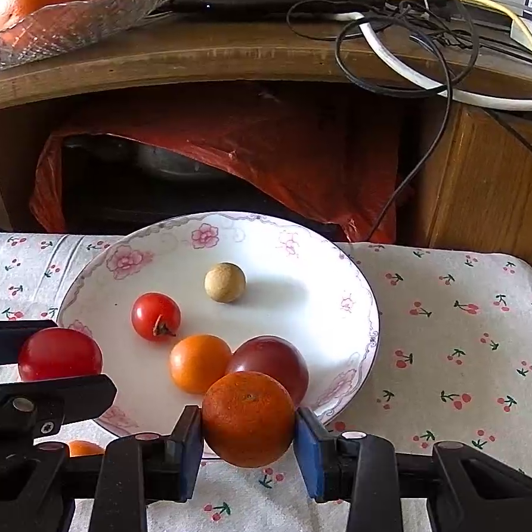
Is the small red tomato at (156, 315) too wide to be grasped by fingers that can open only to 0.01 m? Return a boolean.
True

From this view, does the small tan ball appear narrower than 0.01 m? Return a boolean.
False

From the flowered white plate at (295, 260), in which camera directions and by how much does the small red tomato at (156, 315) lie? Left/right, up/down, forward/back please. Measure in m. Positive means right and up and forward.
(-0.083, -0.036, -0.044)

